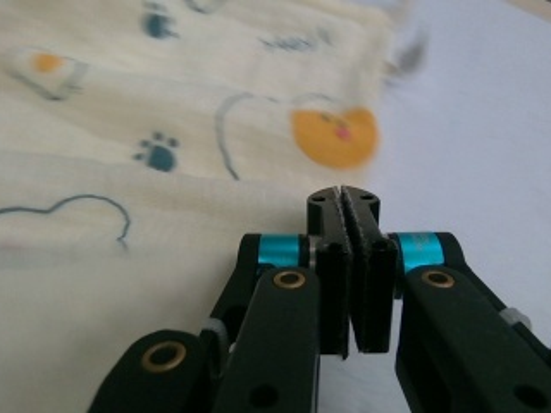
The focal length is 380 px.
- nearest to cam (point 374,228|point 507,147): point 374,228
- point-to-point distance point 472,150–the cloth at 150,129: 0.137 m
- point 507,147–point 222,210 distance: 0.134 m
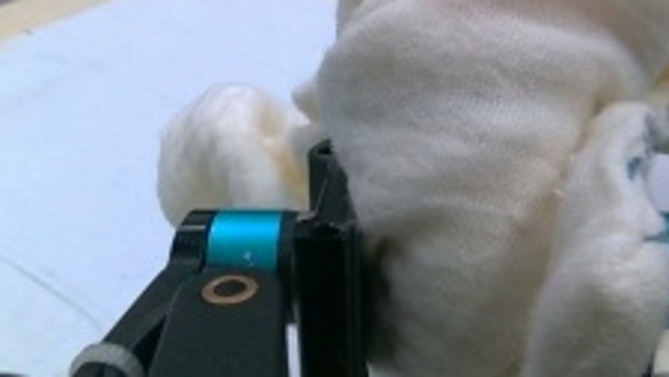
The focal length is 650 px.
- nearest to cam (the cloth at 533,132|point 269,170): the cloth at 533,132
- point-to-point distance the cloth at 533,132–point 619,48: 0.018 m
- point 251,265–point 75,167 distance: 0.282 m
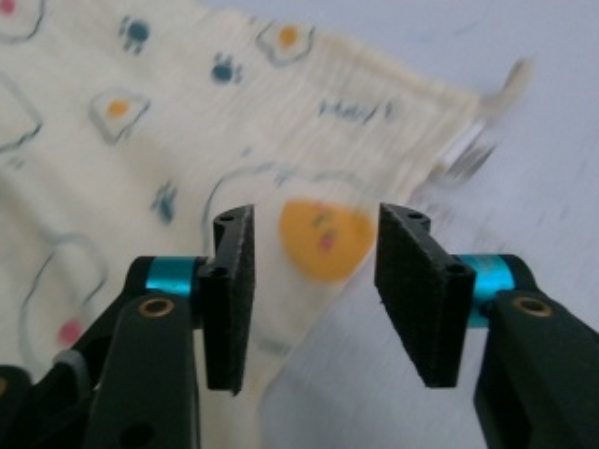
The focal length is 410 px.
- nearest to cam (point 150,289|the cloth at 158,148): point 150,289
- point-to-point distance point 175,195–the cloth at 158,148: 0.026 m
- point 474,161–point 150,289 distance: 0.143 m
